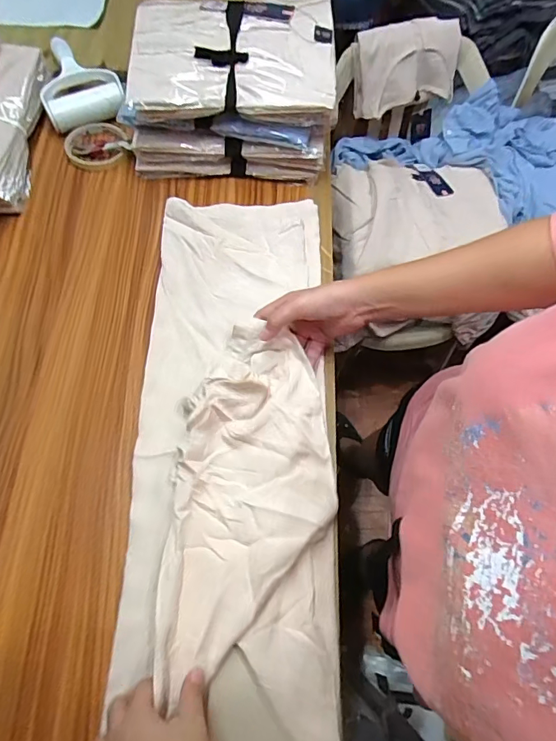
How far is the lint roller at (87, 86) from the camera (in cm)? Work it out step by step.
Opposite edges: (61, 38), (61, 134)
Actual size ≈ 14.3 cm
Apparent size = 134 − 38 = 96 px
Focal length ≈ 450 px
Distance from the camera = focal length × actual size / apparent size = 450 × 14.3 / 96 = 67.0 cm
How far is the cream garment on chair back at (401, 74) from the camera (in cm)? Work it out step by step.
Opposite edges: (354, 65), (457, 65)
Actual size ≈ 21.2 cm
Apparent size = 457 − 354 = 103 px
Distance from the camera = focal length × actual size / apparent size = 450 × 21.2 / 103 = 92.6 cm
